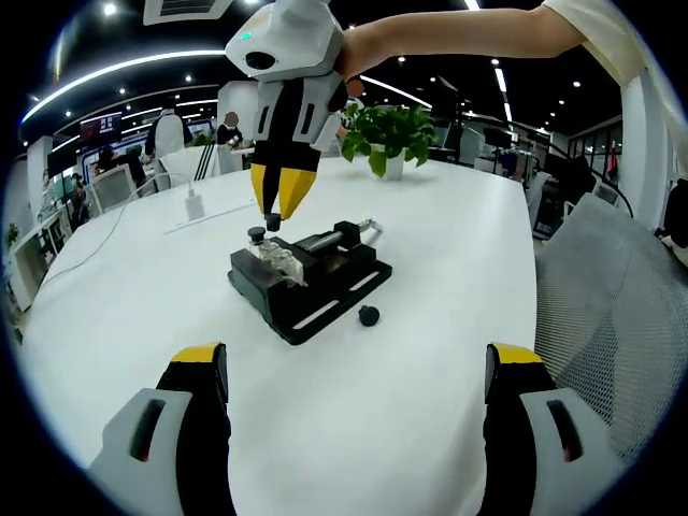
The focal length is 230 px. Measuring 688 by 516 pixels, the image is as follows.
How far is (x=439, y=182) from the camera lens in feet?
2.82

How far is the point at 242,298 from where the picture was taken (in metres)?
0.22

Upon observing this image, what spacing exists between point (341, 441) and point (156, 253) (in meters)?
0.39

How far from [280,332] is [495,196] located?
891 mm

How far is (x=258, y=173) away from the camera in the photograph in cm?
18.2

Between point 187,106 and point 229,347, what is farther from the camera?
point 187,106

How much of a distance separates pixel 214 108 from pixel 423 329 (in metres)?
6.92

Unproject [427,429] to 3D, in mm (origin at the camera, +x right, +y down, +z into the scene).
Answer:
(49, 116, 109)

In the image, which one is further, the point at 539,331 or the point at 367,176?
the point at 367,176

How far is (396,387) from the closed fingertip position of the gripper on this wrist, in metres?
0.05

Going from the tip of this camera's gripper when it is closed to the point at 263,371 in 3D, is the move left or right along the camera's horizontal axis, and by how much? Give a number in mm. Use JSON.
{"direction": "left", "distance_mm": 70}

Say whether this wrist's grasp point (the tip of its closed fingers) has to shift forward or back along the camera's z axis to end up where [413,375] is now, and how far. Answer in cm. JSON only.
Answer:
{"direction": "forward", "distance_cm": 3.3}

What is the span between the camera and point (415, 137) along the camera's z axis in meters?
0.68

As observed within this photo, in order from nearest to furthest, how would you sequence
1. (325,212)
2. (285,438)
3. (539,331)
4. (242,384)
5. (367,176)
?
1. (285,438)
2. (242,384)
3. (539,331)
4. (325,212)
5. (367,176)

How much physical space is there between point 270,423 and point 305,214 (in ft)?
1.25

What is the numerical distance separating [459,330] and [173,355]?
0.26m

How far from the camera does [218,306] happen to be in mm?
200

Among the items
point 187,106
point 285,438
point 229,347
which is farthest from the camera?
point 187,106

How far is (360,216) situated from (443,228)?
0.16m

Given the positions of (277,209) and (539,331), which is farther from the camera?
(277,209)

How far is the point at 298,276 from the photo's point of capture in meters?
0.20

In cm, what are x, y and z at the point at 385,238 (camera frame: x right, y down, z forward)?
(5.3, -2.0, 35.8)

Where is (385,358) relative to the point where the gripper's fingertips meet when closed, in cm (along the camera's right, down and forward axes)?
(2.3, 2.6, 4.8)

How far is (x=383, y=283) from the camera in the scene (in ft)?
0.83

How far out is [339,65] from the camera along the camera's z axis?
5.49 inches

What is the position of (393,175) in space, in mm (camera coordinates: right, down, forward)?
(151, -268, 775)

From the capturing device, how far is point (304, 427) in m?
0.11
